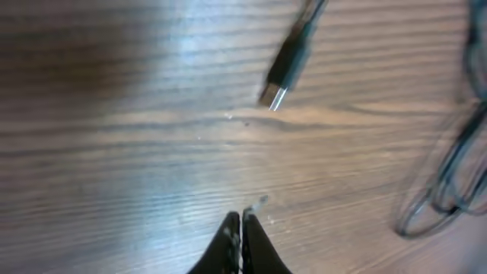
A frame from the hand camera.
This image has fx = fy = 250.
**How far am I from the silver-tipped plug, measured at the fingertips?**
0.090m in a straight line.

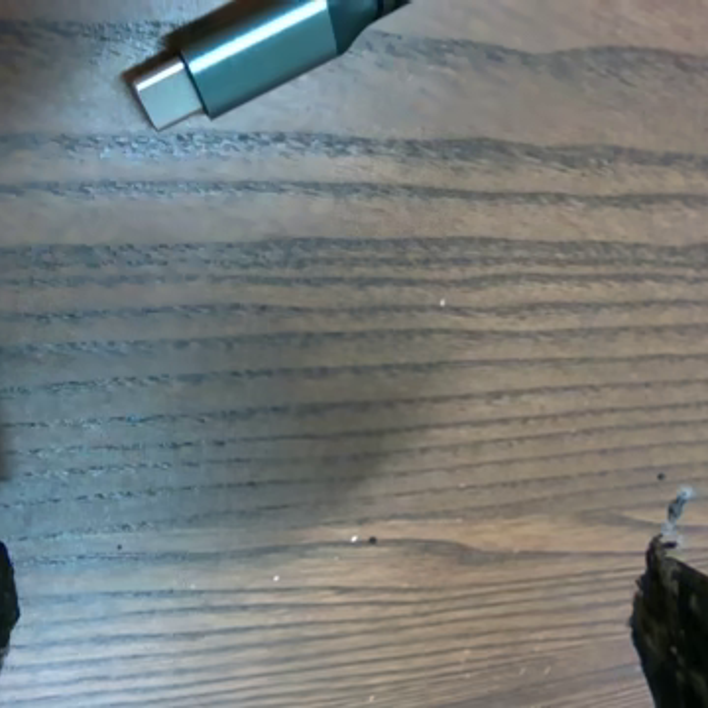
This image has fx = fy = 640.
**How far am I from the silver plug located at 242,48, measured at the fingertips?**
0.077m in a straight line.

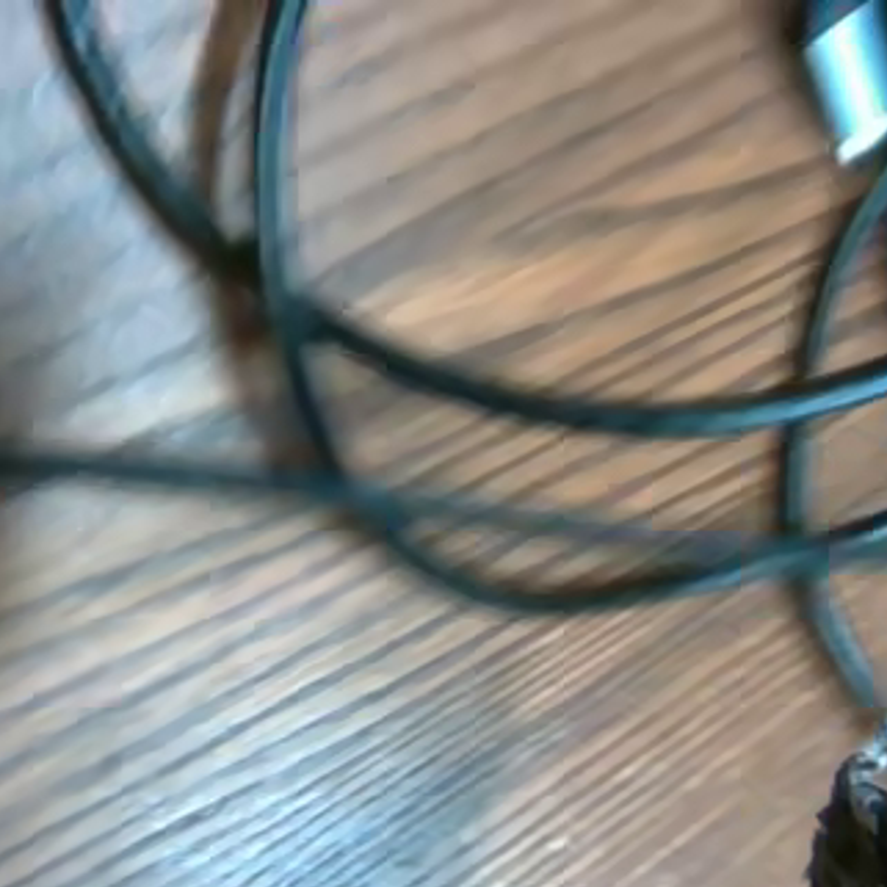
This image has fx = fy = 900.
**How far am I from the silver plug located at 852,67, measured at the fingertips?**
0.147m in a straight line.

